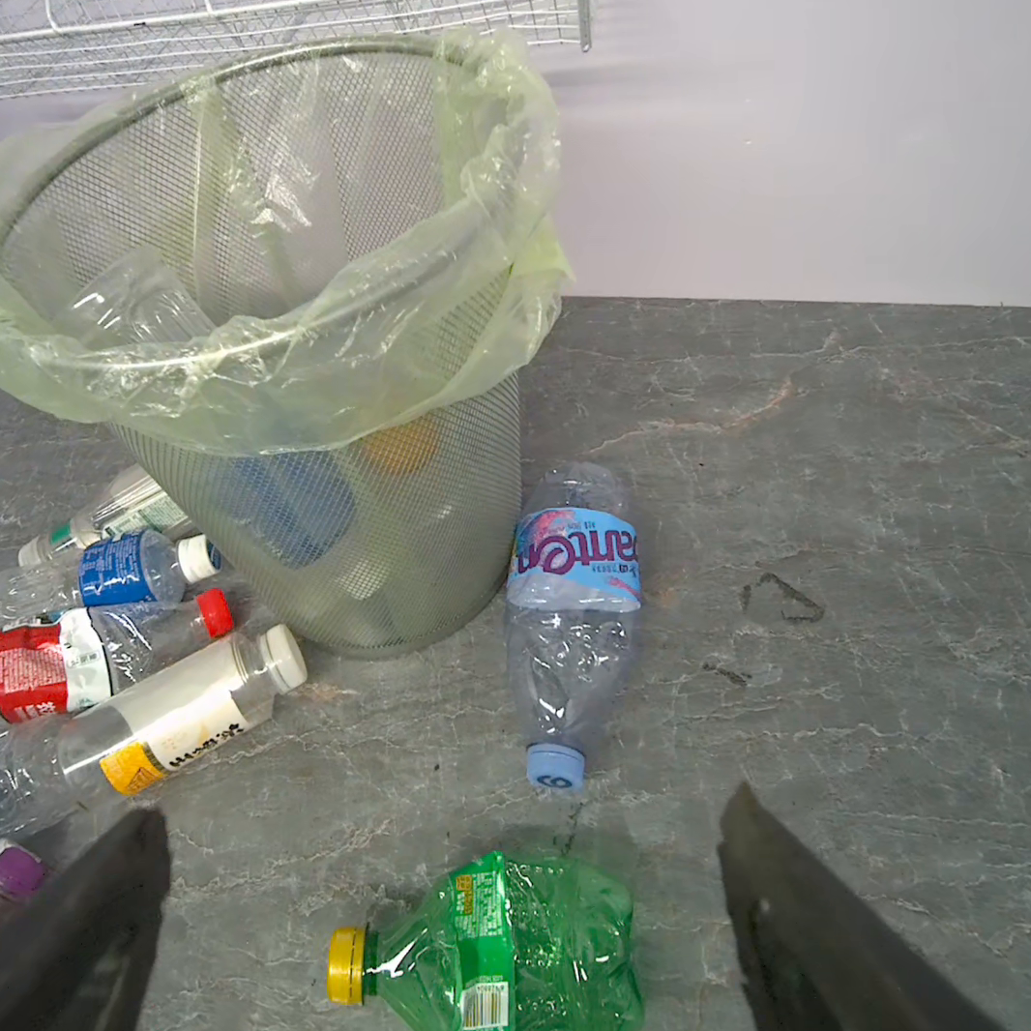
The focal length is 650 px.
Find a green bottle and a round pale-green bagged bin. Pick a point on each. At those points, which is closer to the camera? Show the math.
Green bottle: pixel (501, 969), depth ≈ 31.7 cm
Round pale-green bagged bin: pixel (333, 179), depth ≈ 42.5 cm
Depths: 31.7 < 42.5
Closer: green bottle
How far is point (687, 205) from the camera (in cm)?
56.7
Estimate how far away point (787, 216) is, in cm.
55.1
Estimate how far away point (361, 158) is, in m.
0.41
